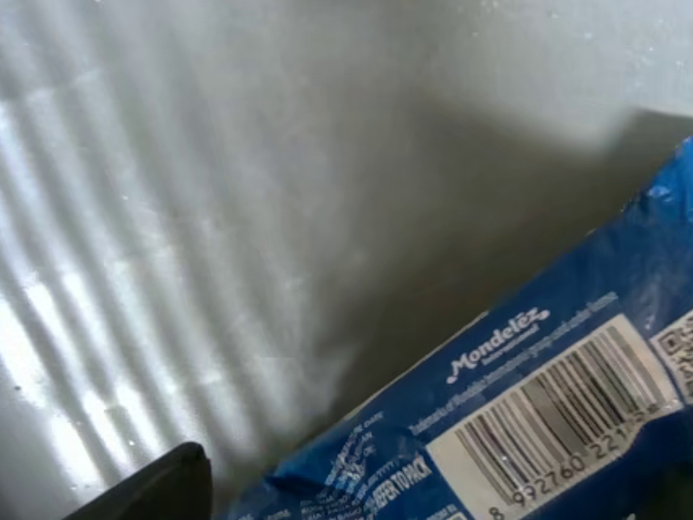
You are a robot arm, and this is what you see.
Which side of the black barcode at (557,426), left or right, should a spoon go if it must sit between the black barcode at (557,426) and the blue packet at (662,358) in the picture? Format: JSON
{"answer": "right"}
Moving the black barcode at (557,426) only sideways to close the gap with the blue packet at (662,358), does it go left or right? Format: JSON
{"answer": "right"}
